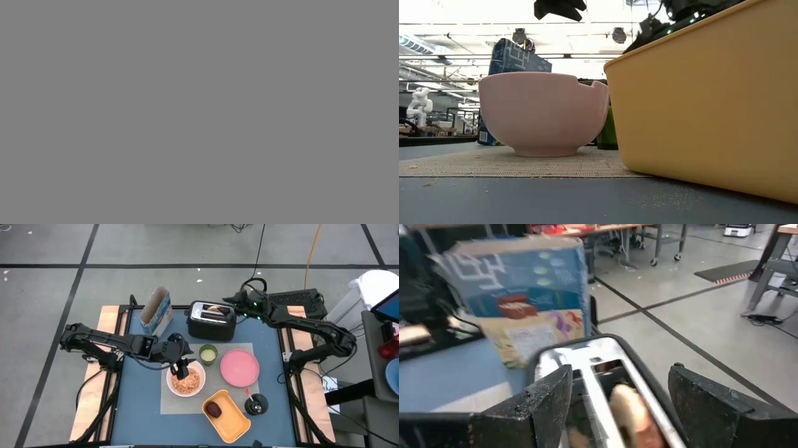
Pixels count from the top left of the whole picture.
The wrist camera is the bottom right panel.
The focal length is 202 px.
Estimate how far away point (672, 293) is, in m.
2.464
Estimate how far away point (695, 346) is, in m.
1.672
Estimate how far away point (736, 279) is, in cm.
269.1
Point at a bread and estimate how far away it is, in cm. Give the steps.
Position in the image: (629, 405)
Edge pixels: (618, 426), (649, 412)
Size in the image = √((649 − 618)² + (426 − 412)²) = 34 px
Physical size ≈ 2.7 cm
Depth = focal length × physical size / size in the image = 202 × 2.7 / 34 = 16.0 cm
